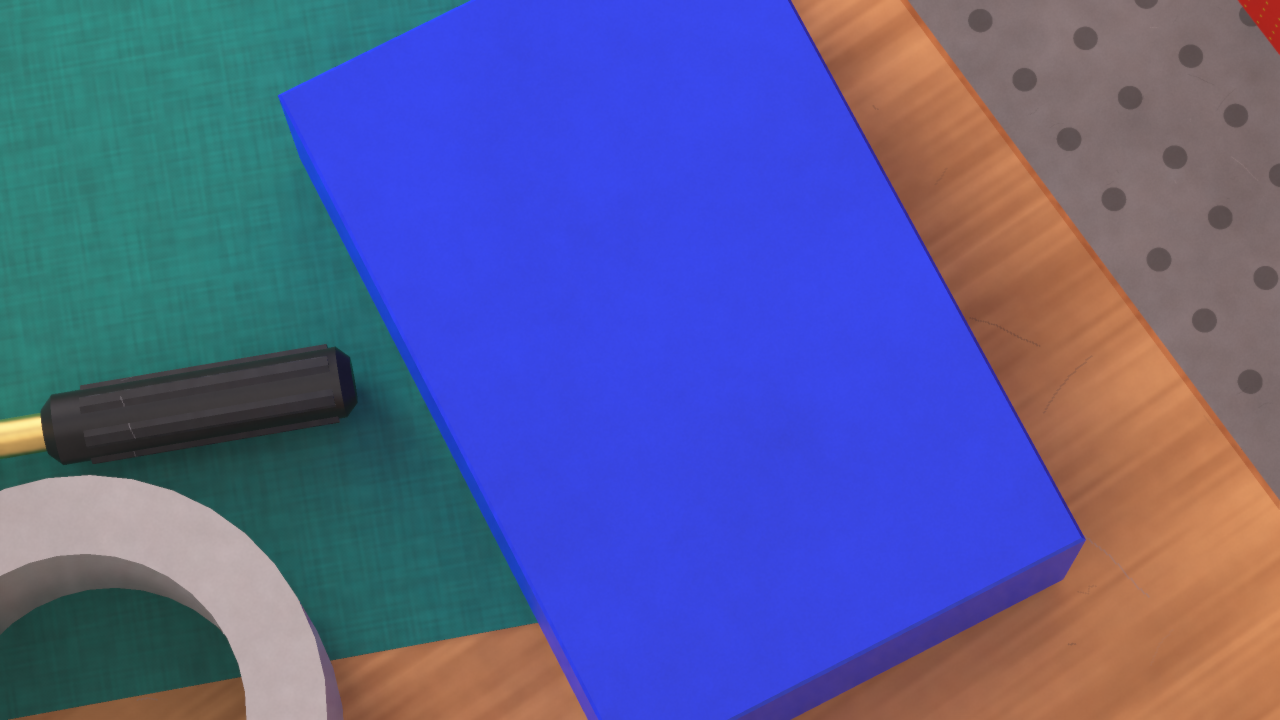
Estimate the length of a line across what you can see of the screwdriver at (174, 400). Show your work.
Physical size ≈ 1.9 cm
Endpoints: (169, 370), (182, 448)
Size in the image = √((182 - 169)² + (448 - 370)²) = 79 px
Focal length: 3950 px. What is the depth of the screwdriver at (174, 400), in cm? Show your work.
Depth = focal length × physical size / size in the image = 3950 × 1.9 / 79 = 95.0 cm
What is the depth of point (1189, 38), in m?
1.800
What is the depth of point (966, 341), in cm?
90.2
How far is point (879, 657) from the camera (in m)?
0.909
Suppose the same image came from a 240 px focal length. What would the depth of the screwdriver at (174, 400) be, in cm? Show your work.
Depth = focal length × physical size / size in the image = 240 × 1.9 / 79 = 5.8 cm
